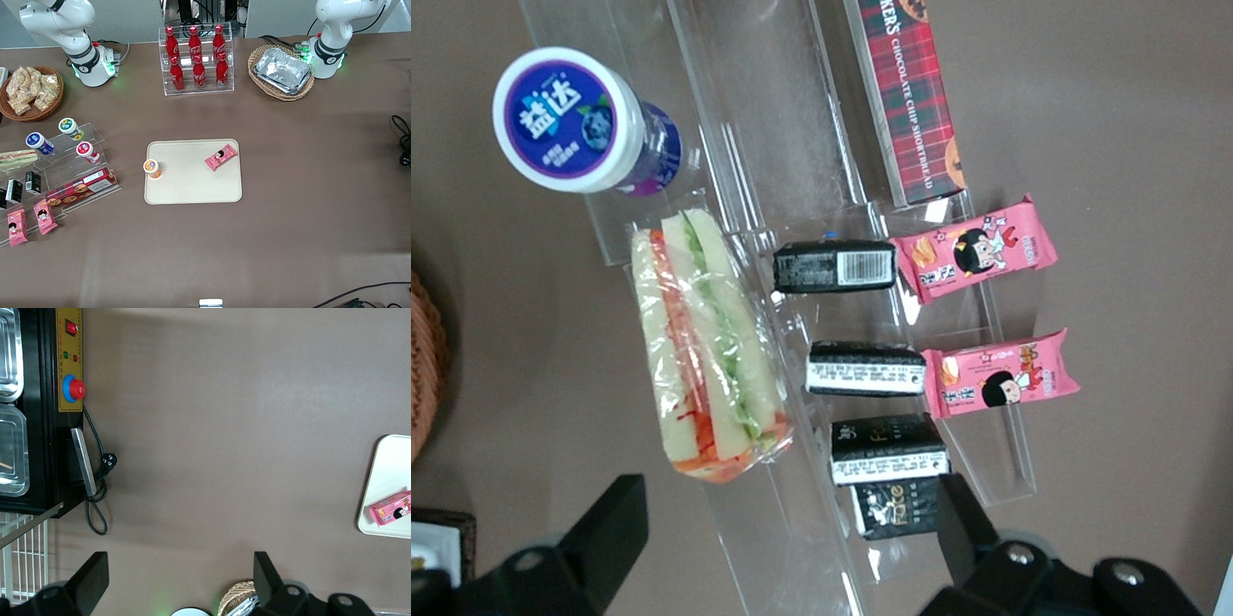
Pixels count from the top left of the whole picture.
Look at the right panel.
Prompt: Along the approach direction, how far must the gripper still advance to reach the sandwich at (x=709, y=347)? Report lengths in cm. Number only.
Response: 6.5

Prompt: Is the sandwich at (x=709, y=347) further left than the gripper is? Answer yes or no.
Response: Yes.

